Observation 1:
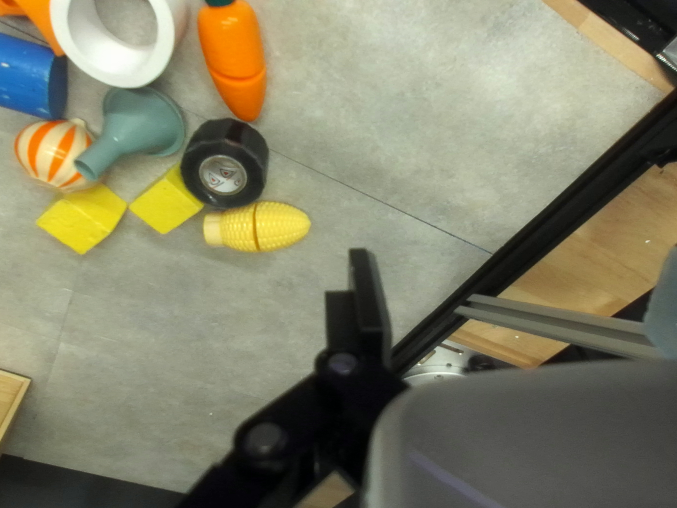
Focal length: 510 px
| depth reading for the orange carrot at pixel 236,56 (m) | 0.279 |
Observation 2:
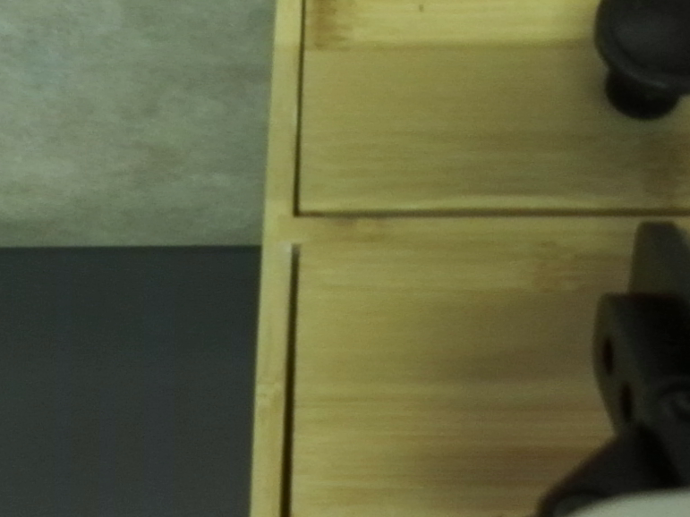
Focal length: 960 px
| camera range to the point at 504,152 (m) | 0.204 |
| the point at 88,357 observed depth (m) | 0.439 |
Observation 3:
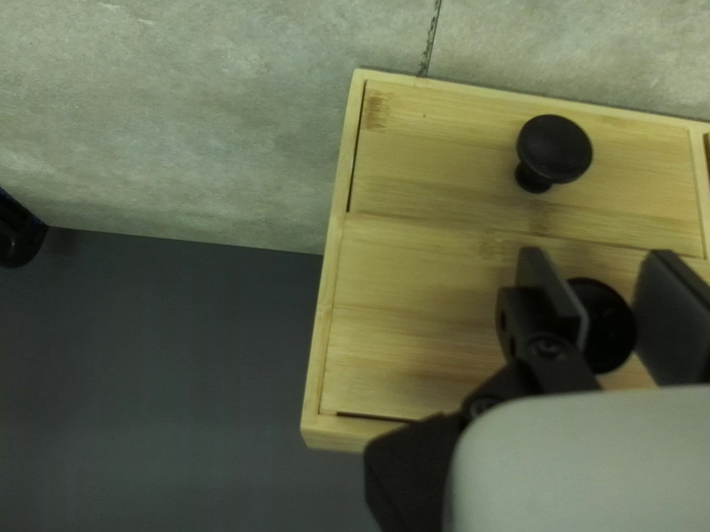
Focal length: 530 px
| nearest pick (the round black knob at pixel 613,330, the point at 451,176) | round black knob at pixel 613,330 |
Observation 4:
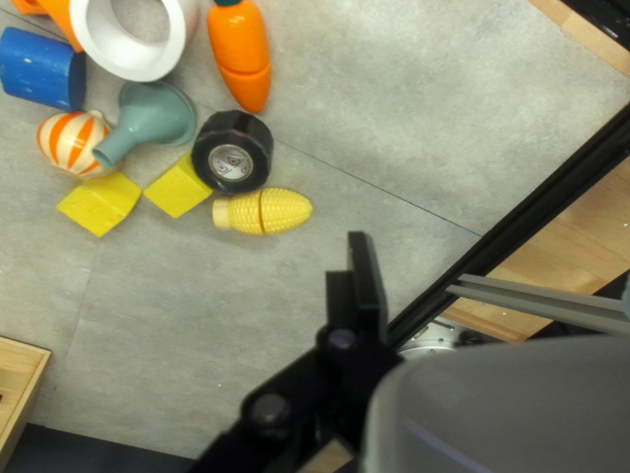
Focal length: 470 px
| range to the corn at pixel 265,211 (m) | 0.369 |
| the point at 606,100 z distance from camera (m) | 0.323 |
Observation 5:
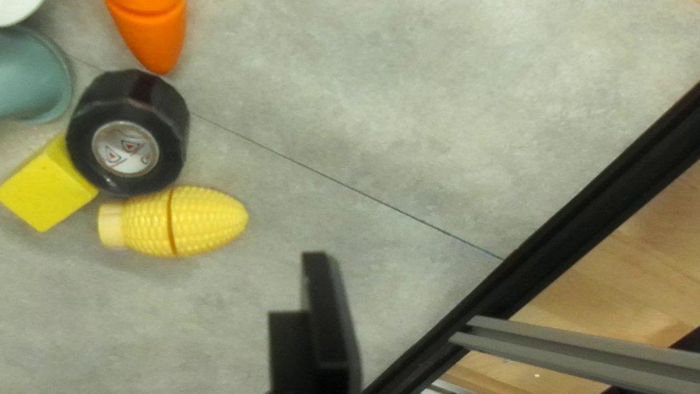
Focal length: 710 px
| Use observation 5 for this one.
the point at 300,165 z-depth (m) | 0.378 |
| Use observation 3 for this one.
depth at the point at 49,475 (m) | 0.450 |
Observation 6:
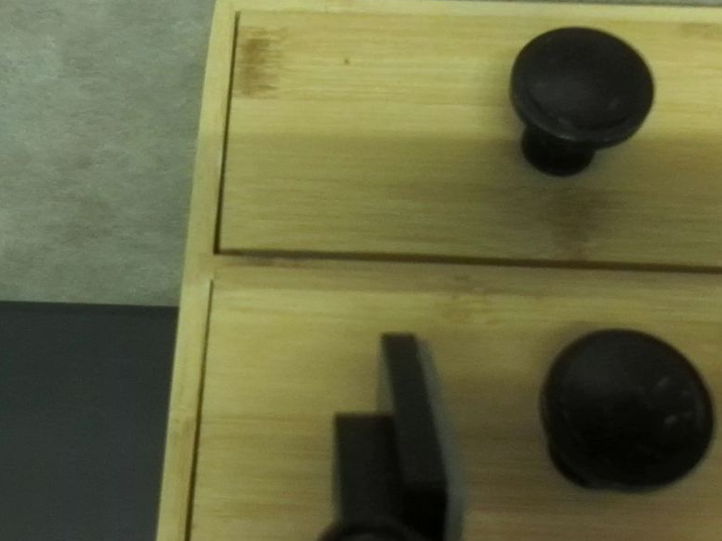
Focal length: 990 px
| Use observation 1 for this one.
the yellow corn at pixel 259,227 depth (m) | 0.362 |
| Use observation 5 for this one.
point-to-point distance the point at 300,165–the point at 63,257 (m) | 0.156 |
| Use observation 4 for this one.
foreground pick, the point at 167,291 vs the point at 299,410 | point at 299,410 |
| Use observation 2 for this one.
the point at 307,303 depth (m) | 0.192 |
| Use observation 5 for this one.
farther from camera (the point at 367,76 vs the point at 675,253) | point at 675,253 |
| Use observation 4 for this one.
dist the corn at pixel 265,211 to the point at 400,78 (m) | 0.140 |
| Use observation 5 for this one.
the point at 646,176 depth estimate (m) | 0.372 |
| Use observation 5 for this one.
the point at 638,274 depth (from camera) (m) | 0.432 |
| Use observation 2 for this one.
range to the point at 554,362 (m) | 0.187 |
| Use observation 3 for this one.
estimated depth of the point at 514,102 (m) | 0.233 |
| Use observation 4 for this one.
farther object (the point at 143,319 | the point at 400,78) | point at 143,319 |
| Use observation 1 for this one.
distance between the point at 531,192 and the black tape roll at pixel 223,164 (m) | 0.223 |
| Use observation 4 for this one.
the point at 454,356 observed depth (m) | 0.080 |
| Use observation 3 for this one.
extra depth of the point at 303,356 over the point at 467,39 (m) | 0.254 |
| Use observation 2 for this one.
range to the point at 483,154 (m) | 0.205 |
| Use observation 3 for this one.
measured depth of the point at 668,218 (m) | 0.222 |
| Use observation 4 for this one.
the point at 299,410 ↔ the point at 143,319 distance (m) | 0.481 |
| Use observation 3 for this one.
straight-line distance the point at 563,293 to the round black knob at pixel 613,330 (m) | 0.047 |
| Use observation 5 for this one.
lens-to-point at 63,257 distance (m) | 0.408 |
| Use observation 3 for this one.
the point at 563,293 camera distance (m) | 0.126 |
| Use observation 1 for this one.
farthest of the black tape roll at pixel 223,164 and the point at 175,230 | point at 175,230 |
